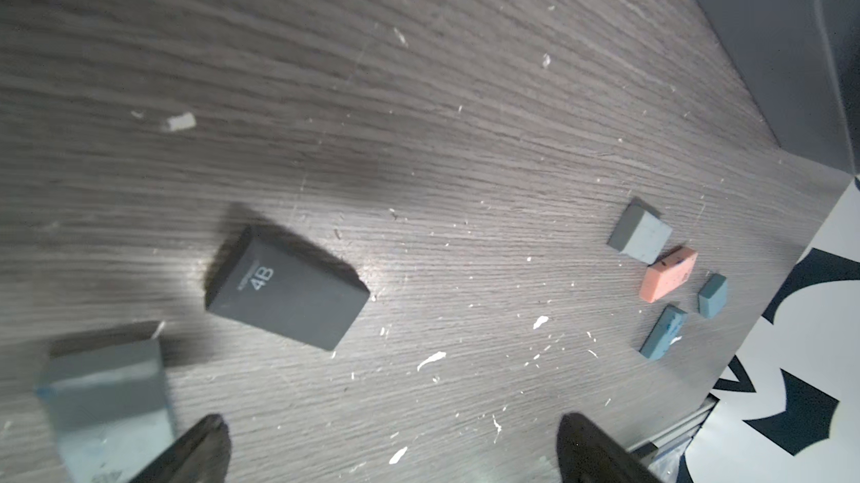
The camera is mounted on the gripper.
how much do i slide the jaws over and up or down so they're lined up on the storage box at (x=781, y=41)
Answer: Right 17.1 cm and up 9.3 cm.
What is the lateral distance, with direction, from the gripper tips to the grey eraser at (x=105, y=408)?
Answer: Left 7.6 cm.
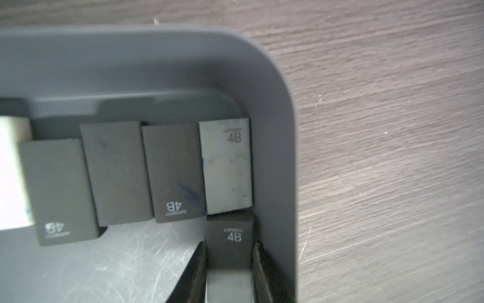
how much do i slide the jaws over and up or down so they're lined up on the pale eraser
Answer: Left 0.5 cm and up 4.5 cm.
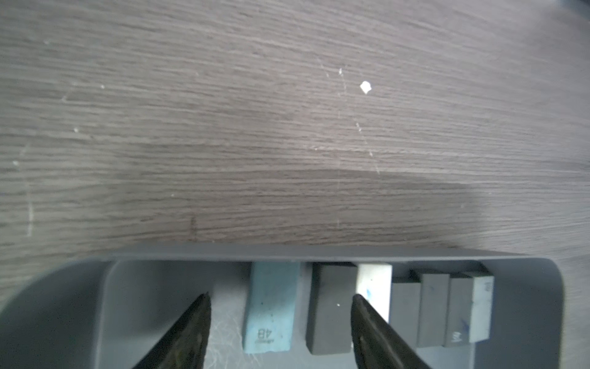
how much do i slide the jaws over and up or down so they're lined up on the light blue eraser at (x=271, y=307)
Answer: Left 0.8 cm and down 1.4 cm.
